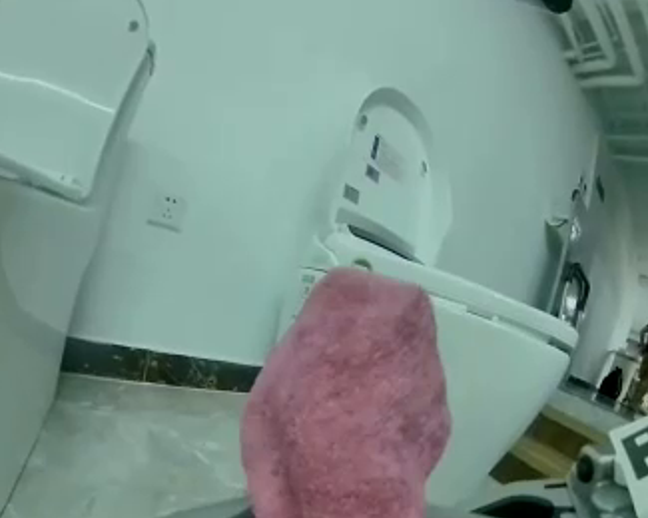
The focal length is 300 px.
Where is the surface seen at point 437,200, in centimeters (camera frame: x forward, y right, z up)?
(96.7, 36.0, 19.7)

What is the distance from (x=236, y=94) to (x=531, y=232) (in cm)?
165.2

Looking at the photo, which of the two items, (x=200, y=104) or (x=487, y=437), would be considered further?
(x=200, y=104)

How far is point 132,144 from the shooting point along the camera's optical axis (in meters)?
0.646

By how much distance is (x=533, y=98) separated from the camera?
153.7 cm

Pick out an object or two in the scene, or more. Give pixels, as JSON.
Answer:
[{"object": "cloth", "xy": [343, 455]}]

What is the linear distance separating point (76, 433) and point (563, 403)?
5.790 ft

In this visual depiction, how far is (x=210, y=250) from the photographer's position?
2.477ft

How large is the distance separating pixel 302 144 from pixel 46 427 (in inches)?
35.52

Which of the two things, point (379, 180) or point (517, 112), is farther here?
point (517, 112)

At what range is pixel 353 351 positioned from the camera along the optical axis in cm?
7.0

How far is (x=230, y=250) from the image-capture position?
78.2 cm

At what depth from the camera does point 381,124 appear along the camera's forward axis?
2.974 ft

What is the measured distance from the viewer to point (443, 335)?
409 millimetres

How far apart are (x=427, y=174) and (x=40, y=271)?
1014 millimetres

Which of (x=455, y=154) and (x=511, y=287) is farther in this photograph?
(x=511, y=287)

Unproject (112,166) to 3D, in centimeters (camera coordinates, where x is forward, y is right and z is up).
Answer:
(48.5, -37.1, 18.6)

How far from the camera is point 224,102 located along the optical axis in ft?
2.455
